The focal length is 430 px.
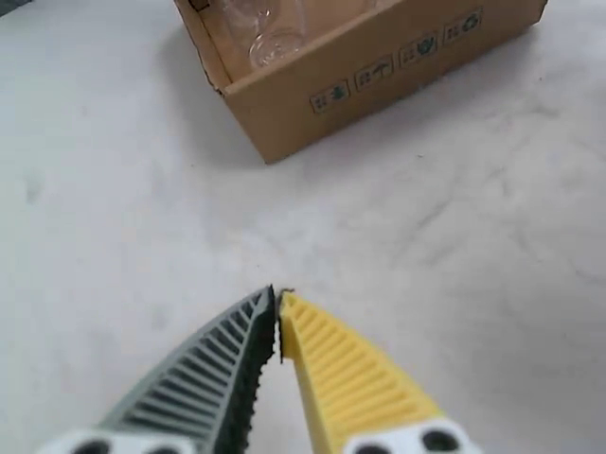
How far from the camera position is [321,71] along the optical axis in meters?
0.19

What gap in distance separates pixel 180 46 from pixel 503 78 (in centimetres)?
20.4

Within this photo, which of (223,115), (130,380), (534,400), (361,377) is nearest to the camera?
(361,377)

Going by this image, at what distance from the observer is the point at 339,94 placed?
0.20 meters

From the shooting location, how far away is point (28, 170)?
0.28 m

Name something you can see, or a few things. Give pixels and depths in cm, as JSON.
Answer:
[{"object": "box", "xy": [379, 77], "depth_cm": 20.4}]

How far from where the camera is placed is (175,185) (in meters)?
0.23

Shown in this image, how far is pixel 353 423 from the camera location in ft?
0.28

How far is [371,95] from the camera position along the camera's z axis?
210mm

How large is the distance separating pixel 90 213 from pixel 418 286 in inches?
7.24

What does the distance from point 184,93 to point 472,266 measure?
0.20 metres

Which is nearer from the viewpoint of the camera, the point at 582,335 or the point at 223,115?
the point at 582,335

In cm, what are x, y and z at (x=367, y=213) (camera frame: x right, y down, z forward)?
(2.9, -0.7, 19.3)

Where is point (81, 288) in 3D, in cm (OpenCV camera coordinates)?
(-11.4, 3.1, 21.9)

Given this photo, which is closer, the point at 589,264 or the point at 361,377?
the point at 361,377

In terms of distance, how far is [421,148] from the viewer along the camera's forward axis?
0.20 metres

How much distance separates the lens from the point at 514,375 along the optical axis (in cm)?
14.9

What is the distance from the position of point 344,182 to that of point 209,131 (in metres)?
0.09
